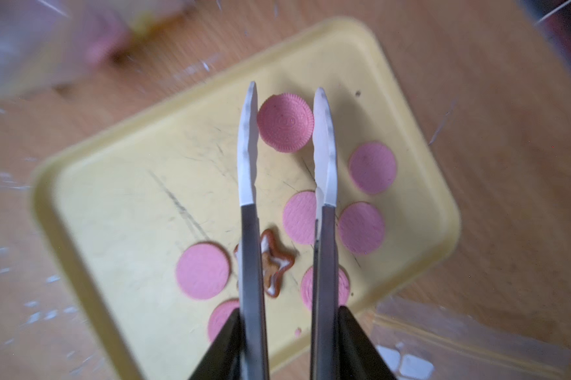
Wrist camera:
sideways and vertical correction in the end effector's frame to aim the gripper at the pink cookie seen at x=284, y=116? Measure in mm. 1 mm to the left, 67 mm up
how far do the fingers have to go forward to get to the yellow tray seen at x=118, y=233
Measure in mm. 83 mm
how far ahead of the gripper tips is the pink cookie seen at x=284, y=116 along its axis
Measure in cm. 8.0 cm
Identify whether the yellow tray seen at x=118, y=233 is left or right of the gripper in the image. Left
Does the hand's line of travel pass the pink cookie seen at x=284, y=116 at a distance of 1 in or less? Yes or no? No
